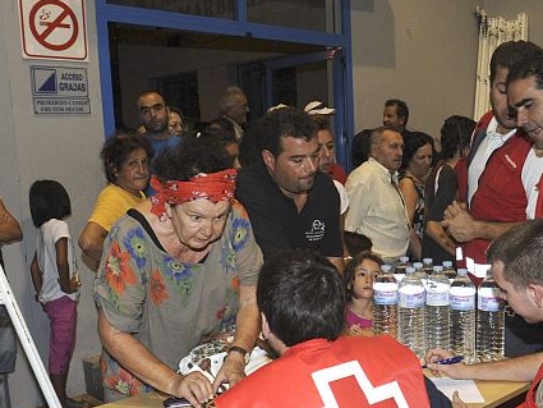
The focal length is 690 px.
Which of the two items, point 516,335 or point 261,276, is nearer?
point 261,276

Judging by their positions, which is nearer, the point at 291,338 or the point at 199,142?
the point at 291,338

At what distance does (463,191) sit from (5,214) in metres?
2.59

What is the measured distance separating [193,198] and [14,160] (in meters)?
2.69

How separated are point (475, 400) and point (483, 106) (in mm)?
6138

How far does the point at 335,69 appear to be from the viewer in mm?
6686

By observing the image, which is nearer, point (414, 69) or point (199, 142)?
point (199, 142)

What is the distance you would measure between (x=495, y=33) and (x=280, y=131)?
5683 millimetres

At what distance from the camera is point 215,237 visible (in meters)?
2.35

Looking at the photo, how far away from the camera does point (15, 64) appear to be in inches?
179

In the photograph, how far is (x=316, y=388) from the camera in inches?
53.4

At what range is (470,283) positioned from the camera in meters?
2.72

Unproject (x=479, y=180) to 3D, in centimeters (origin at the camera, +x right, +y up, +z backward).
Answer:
(101, 11, -327)

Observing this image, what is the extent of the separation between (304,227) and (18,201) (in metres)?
2.24

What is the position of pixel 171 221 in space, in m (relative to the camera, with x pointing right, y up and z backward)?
(-0.33, -0.06, -2.38)

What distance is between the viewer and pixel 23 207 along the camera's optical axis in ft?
15.1

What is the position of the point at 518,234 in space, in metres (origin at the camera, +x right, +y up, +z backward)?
(0.67, -0.08, -1.81)

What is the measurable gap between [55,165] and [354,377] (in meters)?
3.75

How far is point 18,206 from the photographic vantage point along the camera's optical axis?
4588 millimetres

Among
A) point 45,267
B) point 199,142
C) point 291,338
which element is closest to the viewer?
point 291,338

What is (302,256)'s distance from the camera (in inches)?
65.3

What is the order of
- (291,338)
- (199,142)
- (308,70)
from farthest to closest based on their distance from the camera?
1. (308,70)
2. (199,142)
3. (291,338)

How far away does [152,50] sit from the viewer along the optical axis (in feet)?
29.3
